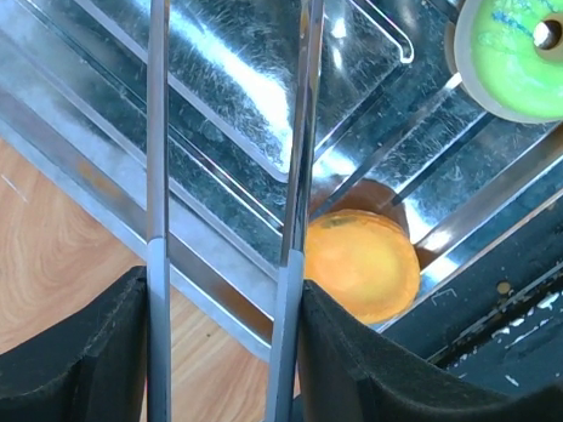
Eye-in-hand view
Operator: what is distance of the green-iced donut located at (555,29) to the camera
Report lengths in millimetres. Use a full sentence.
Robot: In camera coordinates, the green-iced donut located at (555,29) has a depth of 224 millimeters.
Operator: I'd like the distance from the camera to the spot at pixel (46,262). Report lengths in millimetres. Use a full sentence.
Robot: Relative to the camera, the spot at pixel (46,262) sits at a depth of 315 millimeters.
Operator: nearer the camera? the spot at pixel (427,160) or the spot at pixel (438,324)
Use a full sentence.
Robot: Between the spot at pixel (427,160) and the spot at pixel (438,324), the lens is nearest to the spot at pixel (427,160).
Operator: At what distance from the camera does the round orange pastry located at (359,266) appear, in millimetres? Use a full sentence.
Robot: From the viewpoint of this photo, the round orange pastry located at (359,266) is 255 millimeters away.
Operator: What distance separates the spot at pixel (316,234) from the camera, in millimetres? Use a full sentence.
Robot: From the lens, the spot at pixel (316,234) is about 250 millimeters away.
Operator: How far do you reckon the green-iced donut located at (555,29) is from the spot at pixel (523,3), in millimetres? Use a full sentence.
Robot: The estimated distance from the spot at pixel (523,3) to the green-iced donut located at (555,29) is 31 millimeters.
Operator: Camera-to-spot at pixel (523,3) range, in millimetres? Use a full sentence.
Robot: The spot at pixel (523,3) has a depth from the camera of 202 millimeters.
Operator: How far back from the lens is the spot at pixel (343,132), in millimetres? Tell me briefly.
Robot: The depth of the spot at pixel (343,132) is 260 millimeters.
